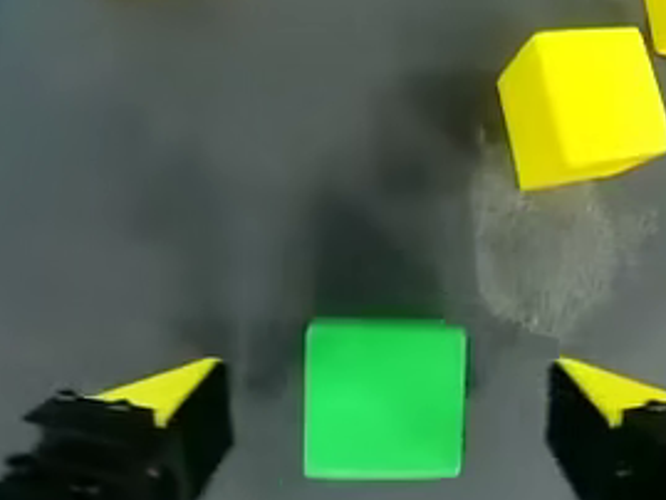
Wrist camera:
Is the table near column 295, row 127 further away from the camera than the spot at pixel column 615, row 92?
[A] Yes
[B] No
Answer: [A] Yes
the depth at the spot at pixel column 3, row 426?
[A] 0.232 m
[B] 0.032 m
[C] 0.120 m
[D] 0.062 m
Answer: [C] 0.120 m
distance from the table near column 295, row 127 to the spot at pixel column 3, row 426?
[A] 0.176 m
[B] 0.117 m
Answer: [B] 0.117 m
